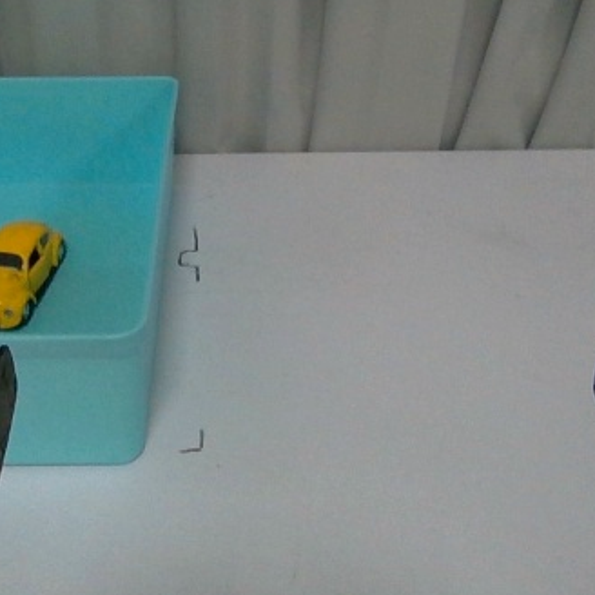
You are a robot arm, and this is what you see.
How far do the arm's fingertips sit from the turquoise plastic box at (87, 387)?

25.9 centimeters

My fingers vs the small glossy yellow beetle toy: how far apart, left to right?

left by 14.7 centimeters

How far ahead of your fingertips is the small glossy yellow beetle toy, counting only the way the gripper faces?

29.5 centimeters

